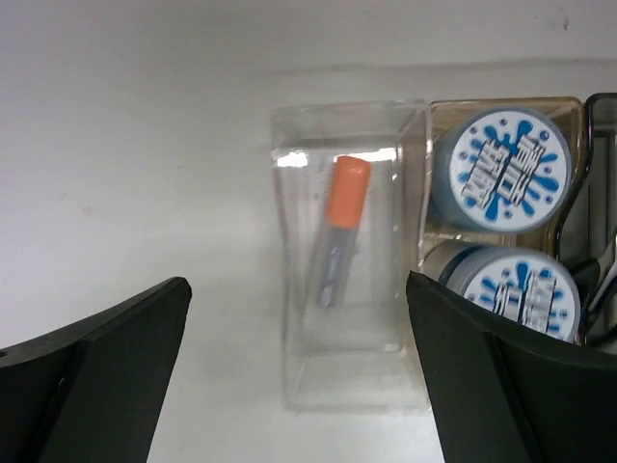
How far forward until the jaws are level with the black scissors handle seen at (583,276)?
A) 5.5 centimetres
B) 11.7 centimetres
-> A
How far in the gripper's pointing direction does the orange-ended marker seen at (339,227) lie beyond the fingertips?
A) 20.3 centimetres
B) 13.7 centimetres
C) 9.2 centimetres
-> C
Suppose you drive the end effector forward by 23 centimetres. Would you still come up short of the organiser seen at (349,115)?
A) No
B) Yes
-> A
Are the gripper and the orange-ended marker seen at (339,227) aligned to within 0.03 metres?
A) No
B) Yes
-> A
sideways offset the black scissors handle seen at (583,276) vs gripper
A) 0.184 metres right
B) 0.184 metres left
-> A
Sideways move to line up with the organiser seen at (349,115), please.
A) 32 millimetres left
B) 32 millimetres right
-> B
